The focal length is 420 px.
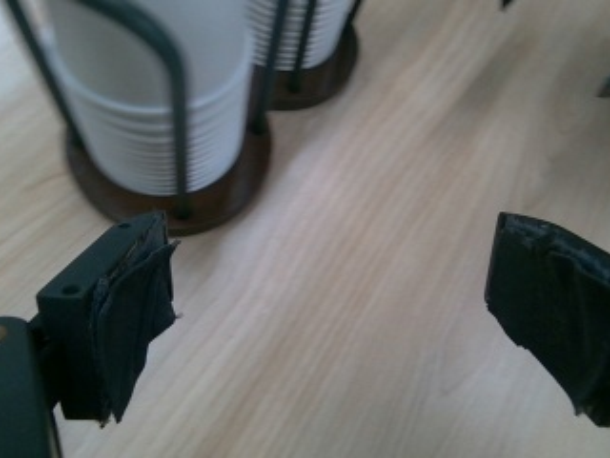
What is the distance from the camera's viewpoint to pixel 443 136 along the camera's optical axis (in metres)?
0.27

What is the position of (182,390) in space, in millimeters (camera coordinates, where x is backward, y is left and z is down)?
(-179, 54, 71)

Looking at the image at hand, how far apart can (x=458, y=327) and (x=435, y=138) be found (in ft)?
0.39

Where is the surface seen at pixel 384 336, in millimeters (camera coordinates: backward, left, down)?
(-208, -39, 54)

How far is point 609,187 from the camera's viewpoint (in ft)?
0.92

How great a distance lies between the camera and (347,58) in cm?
26.5

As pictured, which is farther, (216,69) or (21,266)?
(21,266)

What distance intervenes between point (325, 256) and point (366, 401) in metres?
0.07

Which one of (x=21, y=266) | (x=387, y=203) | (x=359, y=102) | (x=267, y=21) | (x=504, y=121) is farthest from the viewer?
(x=504, y=121)

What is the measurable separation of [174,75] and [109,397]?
7.9cm

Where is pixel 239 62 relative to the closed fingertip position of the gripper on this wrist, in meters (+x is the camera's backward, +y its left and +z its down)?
(-0.040, 0.030, -0.070)

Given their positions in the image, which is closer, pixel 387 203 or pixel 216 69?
pixel 216 69

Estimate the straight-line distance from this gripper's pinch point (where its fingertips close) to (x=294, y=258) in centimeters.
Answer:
10.1

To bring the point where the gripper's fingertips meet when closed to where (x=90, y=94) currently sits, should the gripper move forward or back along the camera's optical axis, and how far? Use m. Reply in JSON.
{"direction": "forward", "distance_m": 0.027}

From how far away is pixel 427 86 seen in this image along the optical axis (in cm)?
28.4

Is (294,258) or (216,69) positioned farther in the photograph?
(294,258)

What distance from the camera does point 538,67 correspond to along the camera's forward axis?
316 mm

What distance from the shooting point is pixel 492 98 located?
29.2 cm

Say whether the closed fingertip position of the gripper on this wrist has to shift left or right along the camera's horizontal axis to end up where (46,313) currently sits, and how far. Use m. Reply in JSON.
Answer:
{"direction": "left", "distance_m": 0.045}

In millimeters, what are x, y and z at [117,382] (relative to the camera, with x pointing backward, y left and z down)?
(-71, 33, 27)

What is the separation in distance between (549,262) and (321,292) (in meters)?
0.14

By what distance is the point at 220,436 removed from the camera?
0.17m

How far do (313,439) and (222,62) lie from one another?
0.525 ft

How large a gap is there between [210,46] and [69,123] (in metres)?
0.10

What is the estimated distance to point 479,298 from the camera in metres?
0.23

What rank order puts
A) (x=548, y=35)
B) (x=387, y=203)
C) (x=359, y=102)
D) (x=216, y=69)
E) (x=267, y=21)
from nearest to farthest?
1. (x=216, y=69)
2. (x=267, y=21)
3. (x=387, y=203)
4. (x=359, y=102)
5. (x=548, y=35)

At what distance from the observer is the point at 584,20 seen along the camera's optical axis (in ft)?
1.15
